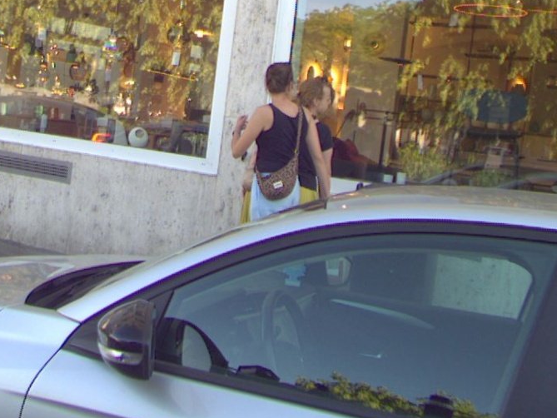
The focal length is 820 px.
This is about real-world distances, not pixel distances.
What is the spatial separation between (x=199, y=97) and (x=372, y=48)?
13.4m

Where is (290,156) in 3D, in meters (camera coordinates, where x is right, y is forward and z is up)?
(0.06, 5.09, 0.31)

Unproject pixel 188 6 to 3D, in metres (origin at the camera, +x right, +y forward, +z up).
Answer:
(-1.40, 12.71, 3.06)

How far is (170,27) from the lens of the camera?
12159 mm

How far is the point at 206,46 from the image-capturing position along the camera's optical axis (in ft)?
89.7

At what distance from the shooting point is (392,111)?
11.6 meters

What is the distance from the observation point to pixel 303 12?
6693 millimetres

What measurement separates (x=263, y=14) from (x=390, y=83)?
546 centimetres

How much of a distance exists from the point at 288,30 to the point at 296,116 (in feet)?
5.19

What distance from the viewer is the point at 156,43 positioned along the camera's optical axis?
11875 millimetres

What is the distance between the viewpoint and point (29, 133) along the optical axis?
7.21 metres

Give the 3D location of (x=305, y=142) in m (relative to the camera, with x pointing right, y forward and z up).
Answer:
(0.15, 5.13, 0.39)

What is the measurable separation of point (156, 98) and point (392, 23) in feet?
11.5

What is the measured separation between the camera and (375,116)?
11710 millimetres

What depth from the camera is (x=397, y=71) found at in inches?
456

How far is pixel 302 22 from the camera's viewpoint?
6.75m
